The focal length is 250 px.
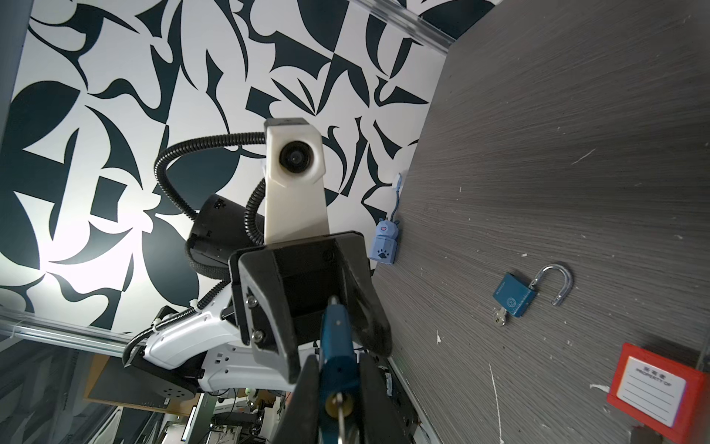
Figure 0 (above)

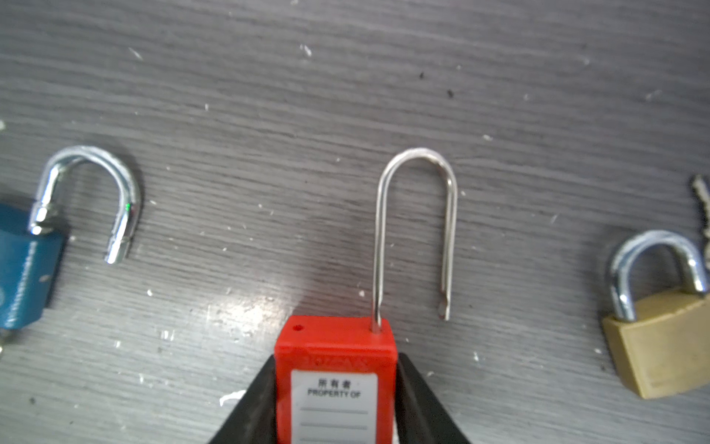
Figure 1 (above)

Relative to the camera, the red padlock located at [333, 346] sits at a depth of 7.6 cm.
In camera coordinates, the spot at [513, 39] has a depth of 8.3 cm.
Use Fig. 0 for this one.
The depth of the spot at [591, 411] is 20.9 cm.
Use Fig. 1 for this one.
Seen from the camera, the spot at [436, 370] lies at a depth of 9.7 cm.
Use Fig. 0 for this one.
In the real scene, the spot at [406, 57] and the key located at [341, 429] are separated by 84.9 cm, point to point.
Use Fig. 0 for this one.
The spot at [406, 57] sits 71.9 cm from the camera.
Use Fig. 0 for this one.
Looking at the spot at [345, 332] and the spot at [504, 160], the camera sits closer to the spot at [345, 332].
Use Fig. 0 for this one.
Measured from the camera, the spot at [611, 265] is 22.4 cm away.
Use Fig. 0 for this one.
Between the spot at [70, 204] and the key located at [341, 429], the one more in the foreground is the key located at [341, 429].
